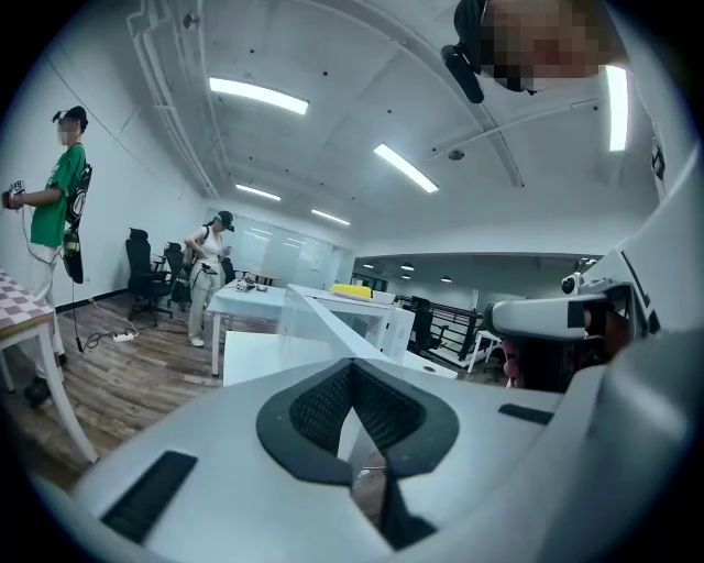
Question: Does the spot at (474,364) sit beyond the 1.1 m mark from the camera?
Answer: yep

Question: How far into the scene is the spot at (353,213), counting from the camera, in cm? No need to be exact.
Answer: 586 cm

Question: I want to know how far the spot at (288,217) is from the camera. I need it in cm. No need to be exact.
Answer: 516 cm

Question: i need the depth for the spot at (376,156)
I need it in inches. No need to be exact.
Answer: 115 in

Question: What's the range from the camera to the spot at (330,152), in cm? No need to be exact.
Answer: 305 cm

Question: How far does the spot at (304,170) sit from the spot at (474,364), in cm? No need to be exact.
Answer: 603 cm

